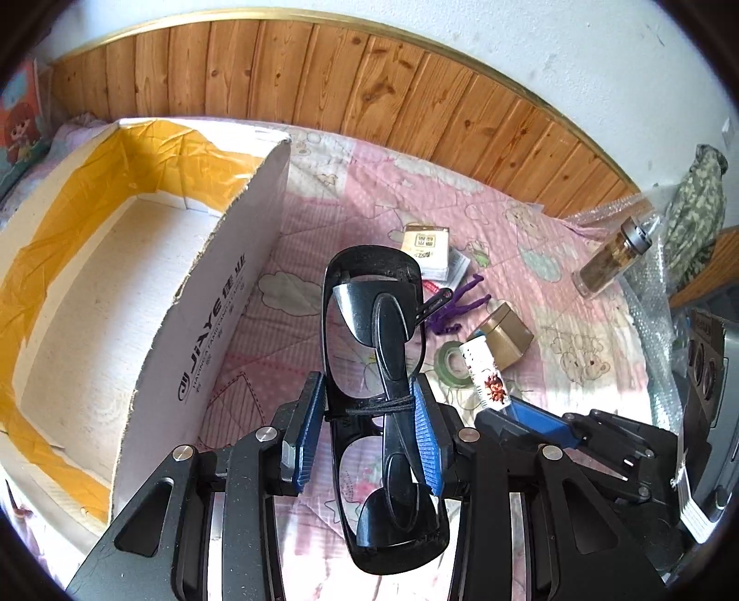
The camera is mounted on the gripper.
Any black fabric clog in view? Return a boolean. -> False
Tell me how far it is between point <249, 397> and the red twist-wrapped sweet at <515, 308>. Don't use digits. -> Not visible
